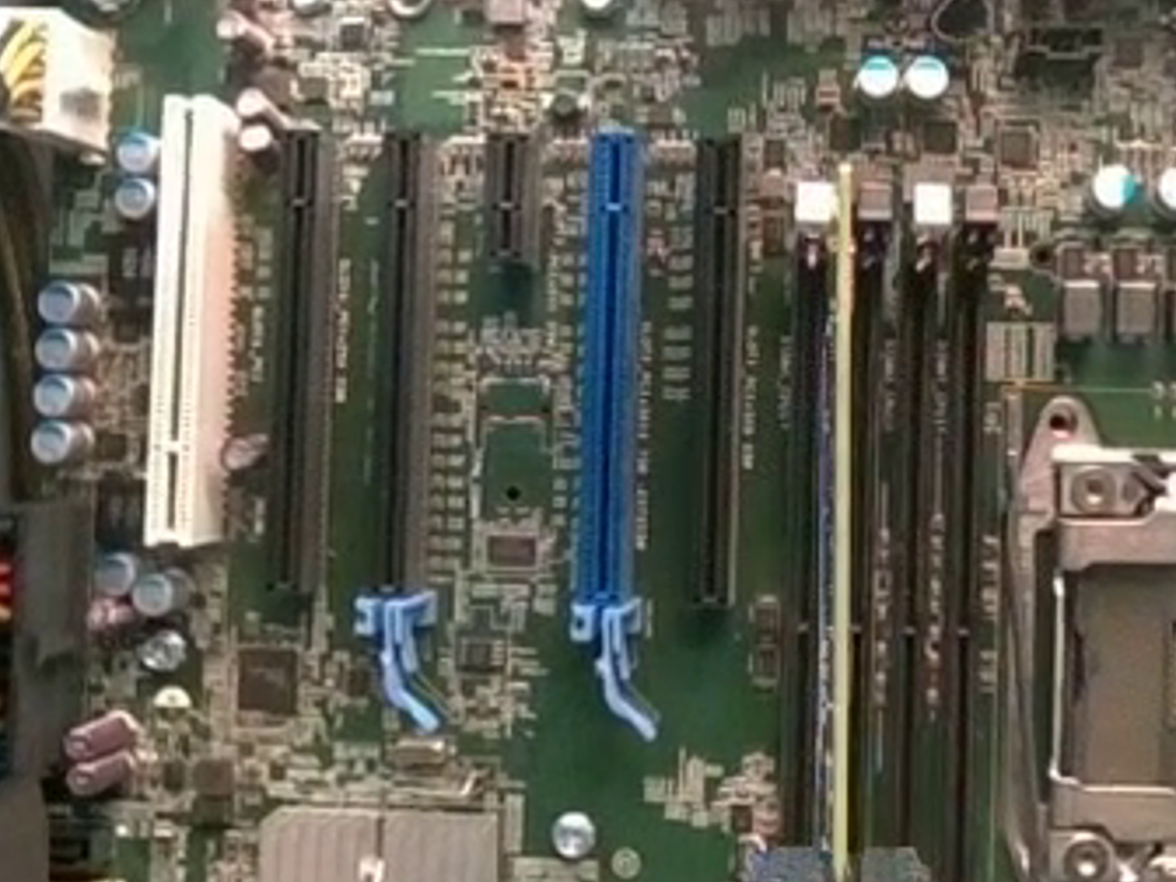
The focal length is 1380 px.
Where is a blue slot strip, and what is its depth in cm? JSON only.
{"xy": [610, 614], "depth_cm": 25.8}
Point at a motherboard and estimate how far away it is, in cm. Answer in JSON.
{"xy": [992, 264], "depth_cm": 26.7}
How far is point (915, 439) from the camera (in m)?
0.270
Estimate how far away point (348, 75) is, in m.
0.278
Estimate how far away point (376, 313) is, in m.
0.275
